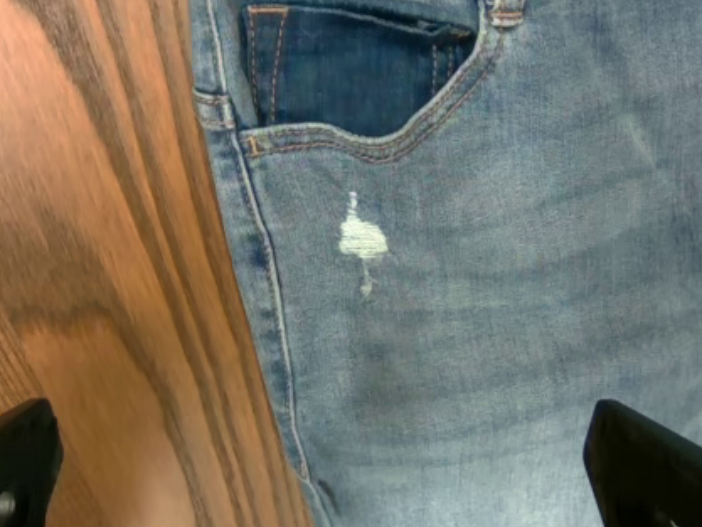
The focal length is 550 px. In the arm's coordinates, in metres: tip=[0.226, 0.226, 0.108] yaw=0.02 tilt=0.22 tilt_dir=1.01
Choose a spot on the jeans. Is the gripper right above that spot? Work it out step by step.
Jeans: at (534, 117)
Spot straight below the gripper: (287, 238)
Offset right in the image ~ 0.097 m
Offset up in the image ~ 0.046 m
Image right, in the arm's axes = (cos(yaw), sin(yaw)) = (cos(0.02), sin(0.02)) = (1.000, 0.020)
Image up, in the arm's axes = (-sin(yaw), cos(yaw)) = (-0.020, 1.000)
Move = offset right * image right + offset up * image up = 0.097 * (1.000, 0.020) + 0.046 * (-0.020, 1.000) = (0.096, 0.048) m
Target = tip + move = (0.226, 0.226) + (0.096, 0.048) = (0.322, 0.274) m
Distance to move = sqrt(0.096**2 + 0.048**2) = 0.107 m
Lined up (within 0.02 m)? 0.107 >= 0.02, so no
